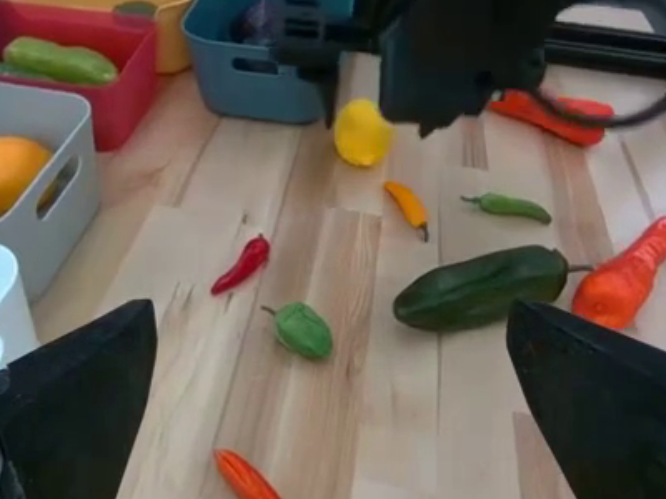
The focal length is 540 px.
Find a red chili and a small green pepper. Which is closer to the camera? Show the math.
Red chili: pixel (240, 266), depth ≈ 36.9 cm
Small green pepper: pixel (302, 330), depth ≈ 32.1 cm
Depths: 32.1 < 36.9
Closer to the camera: small green pepper
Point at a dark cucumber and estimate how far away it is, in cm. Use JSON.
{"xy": [480, 290], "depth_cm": 33.9}
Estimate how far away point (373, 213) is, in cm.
42.0
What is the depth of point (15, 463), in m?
0.06
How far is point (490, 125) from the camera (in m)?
0.51
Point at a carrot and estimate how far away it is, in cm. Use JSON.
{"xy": [623, 268], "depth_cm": 34.6}
